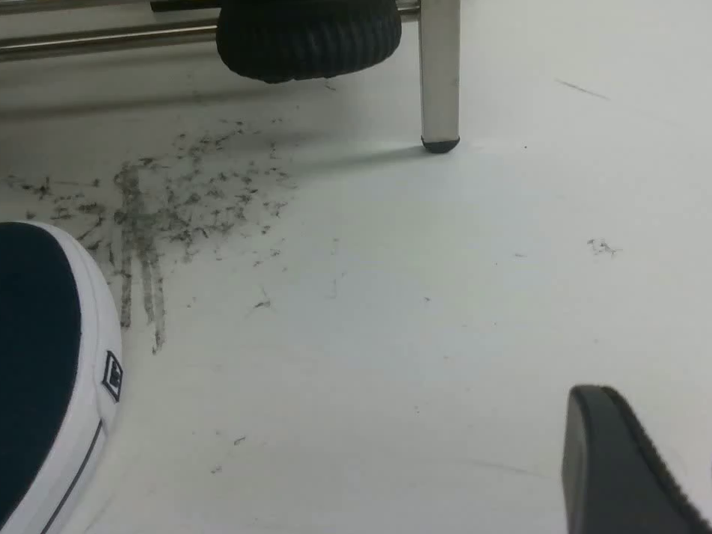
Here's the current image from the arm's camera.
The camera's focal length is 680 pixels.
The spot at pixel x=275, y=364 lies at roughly 0.279 m from the camera.
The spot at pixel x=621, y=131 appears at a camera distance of 0.350 m.
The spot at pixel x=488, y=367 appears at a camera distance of 0.266 m.
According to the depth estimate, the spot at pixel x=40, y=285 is 0.277 m from the camera.
